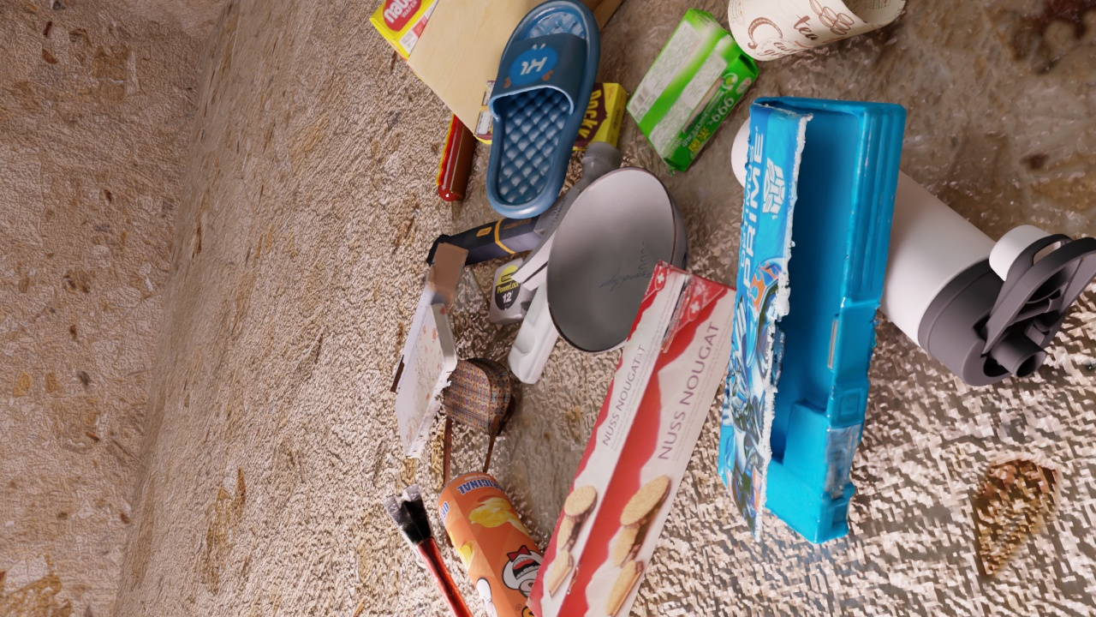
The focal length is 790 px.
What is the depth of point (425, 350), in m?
0.793
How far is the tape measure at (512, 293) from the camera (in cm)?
80.6
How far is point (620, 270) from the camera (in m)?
0.608
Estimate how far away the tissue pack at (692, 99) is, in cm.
64.6
